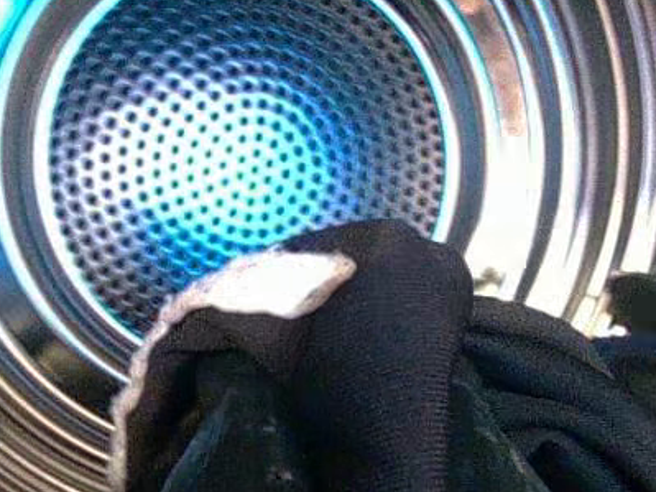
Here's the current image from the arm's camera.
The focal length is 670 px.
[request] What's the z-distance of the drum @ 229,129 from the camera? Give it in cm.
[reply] 51.7 centimeters.
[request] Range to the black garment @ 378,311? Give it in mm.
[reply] 78 millimeters.
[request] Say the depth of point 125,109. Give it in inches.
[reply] 19.3 inches.
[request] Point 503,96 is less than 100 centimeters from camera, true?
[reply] Yes.
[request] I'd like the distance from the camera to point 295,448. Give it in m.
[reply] 0.068 meters.
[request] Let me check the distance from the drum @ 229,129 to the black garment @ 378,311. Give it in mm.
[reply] 457 millimeters.
